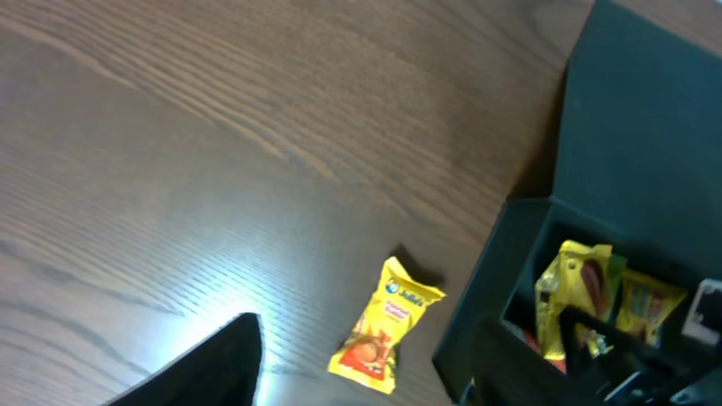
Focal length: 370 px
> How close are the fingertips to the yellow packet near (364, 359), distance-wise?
26.5 centimeters
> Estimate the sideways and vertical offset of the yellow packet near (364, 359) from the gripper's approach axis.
right by 0.1 centimeters and down by 20.5 centimeters
